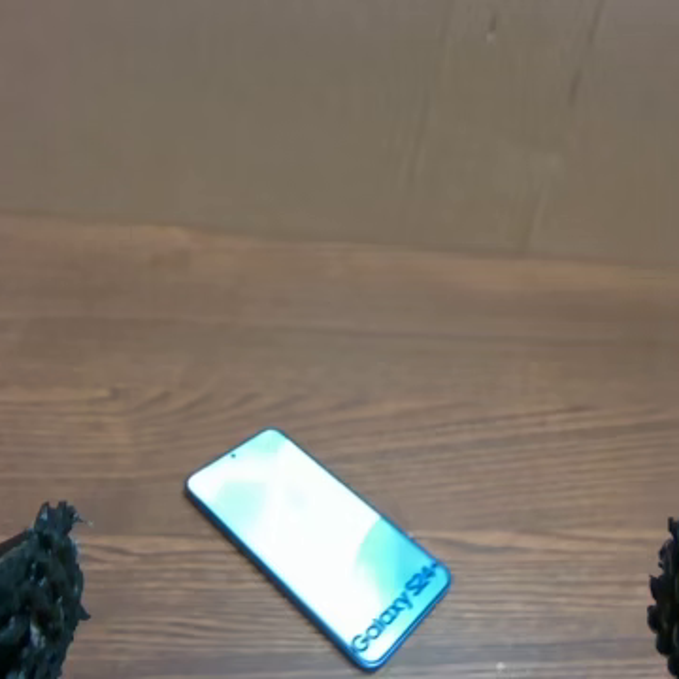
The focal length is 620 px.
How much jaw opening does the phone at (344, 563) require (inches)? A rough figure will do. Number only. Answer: 3
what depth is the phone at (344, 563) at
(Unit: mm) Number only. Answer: 346
